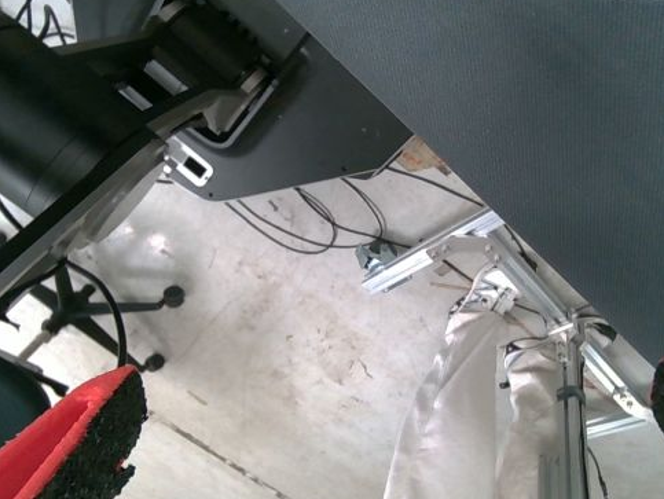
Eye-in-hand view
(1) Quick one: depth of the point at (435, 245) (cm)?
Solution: about 120.8 cm
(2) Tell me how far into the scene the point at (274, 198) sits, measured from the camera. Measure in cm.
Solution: about 148.6 cm
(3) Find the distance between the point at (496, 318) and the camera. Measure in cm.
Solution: about 129.6 cm
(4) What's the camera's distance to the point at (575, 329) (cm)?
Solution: about 120.2 cm
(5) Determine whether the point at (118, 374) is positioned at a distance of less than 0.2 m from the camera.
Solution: yes
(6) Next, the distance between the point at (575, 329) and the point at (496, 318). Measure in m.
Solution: about 0.183 m
